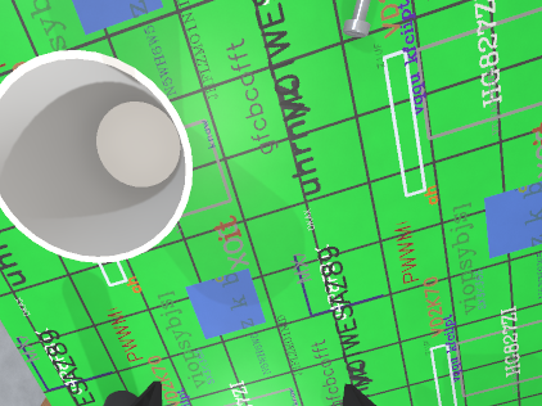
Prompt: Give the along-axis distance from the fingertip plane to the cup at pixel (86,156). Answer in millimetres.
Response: 125 millimetres

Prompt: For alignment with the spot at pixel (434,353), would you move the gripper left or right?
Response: Right

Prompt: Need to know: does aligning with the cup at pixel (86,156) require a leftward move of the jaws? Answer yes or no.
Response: Yes

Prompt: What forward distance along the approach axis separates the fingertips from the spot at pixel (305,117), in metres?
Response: 0.147 metres

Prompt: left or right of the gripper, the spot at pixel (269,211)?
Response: Right

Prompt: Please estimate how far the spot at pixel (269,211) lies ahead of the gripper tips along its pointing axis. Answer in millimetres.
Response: 149 millimetres

